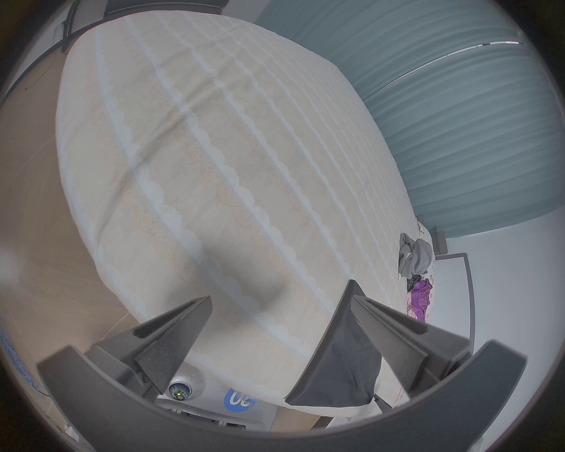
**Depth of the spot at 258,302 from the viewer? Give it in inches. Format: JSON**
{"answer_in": 6.0}

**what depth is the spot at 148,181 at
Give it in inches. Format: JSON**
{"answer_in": 4.3}

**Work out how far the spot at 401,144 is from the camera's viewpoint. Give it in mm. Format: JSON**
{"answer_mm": 1051}

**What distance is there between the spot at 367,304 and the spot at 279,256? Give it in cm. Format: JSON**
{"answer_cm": 11.7}

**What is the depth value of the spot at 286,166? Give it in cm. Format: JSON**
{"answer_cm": 21.5}

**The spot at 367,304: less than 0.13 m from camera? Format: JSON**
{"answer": true}

